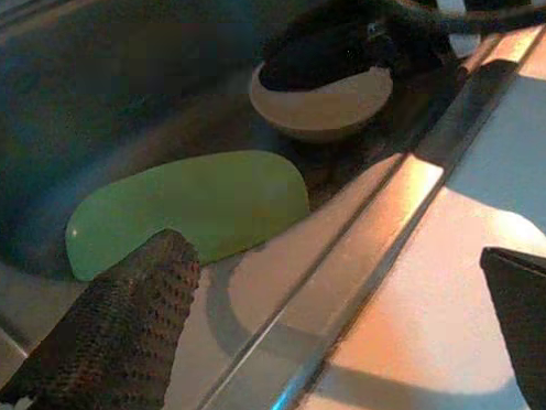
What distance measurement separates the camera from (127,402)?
6.9 cm

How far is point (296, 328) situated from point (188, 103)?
44.6 cm

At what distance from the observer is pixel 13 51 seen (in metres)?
0.399

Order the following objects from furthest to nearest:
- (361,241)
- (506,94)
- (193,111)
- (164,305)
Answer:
1. (193,111)
2. (506,94)
3. (361,241)
4. (164,305)

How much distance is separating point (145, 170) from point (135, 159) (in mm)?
25

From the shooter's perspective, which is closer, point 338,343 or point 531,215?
point 338,343

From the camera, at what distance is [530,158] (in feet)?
0.644

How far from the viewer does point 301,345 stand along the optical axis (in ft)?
0.472

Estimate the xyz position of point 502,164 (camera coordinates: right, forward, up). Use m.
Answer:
(0.102, 0.195, 0.018)

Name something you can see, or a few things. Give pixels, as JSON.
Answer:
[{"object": "pale round dish", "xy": [321, 101]}]

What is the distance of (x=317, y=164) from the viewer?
475mm

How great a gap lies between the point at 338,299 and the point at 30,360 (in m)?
0.107

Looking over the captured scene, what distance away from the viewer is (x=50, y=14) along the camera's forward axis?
417mm

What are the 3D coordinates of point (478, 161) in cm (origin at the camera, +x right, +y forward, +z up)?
(9.2, 19.7, 1.9)

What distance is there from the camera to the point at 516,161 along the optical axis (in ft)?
0.642

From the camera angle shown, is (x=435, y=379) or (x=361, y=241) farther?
(x=361, y=241)

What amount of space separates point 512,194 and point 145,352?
0.543ft

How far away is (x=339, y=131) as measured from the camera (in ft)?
1.519
